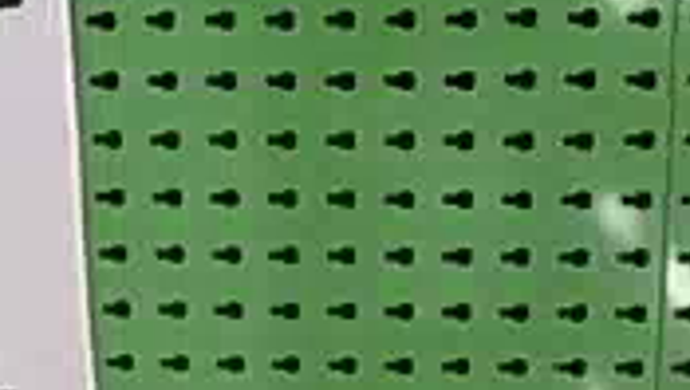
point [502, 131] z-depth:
70.2 cm.
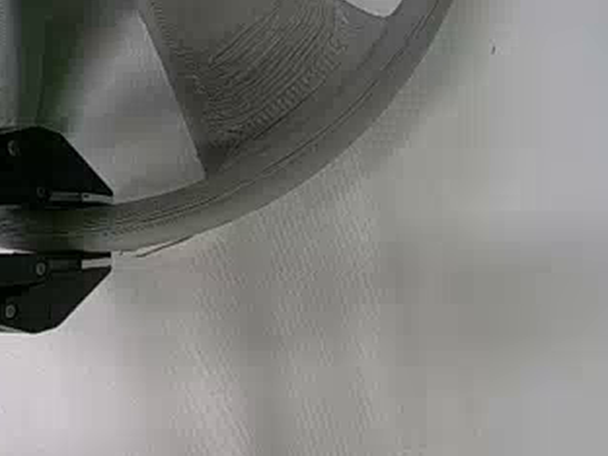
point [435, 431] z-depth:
18.9 cm.
